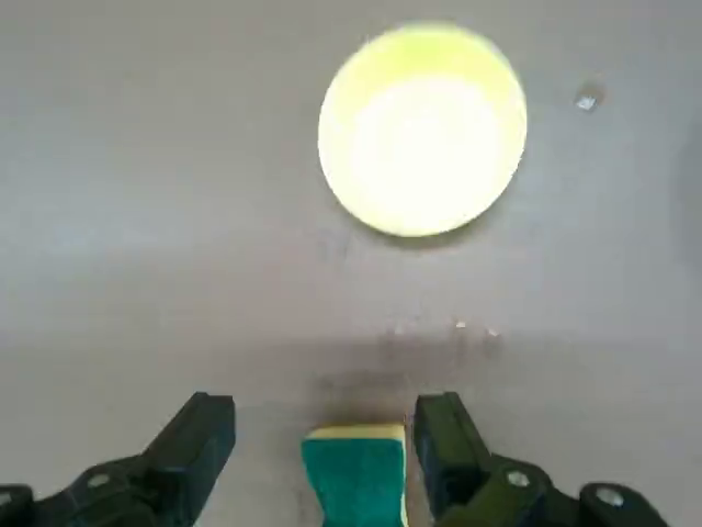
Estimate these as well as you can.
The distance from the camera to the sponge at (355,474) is 26 centimetres.
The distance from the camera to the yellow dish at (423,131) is 28 centimetres.
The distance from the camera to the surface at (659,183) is 26 centimetres.
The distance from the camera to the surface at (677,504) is 26 centimetres.
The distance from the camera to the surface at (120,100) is 34 centimetres.
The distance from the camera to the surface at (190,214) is 33 centimetres.
